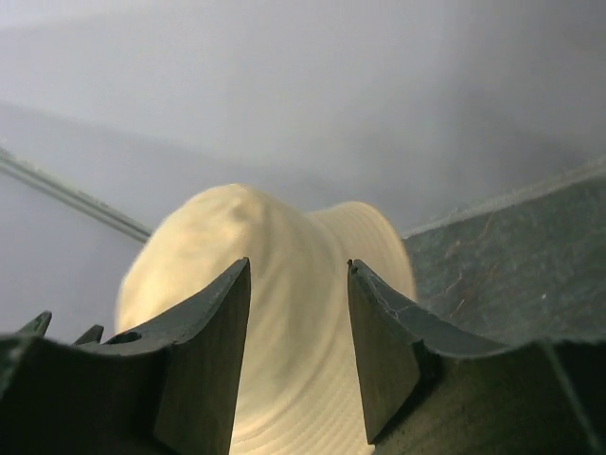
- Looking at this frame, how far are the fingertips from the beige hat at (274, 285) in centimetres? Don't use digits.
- ten centimetres
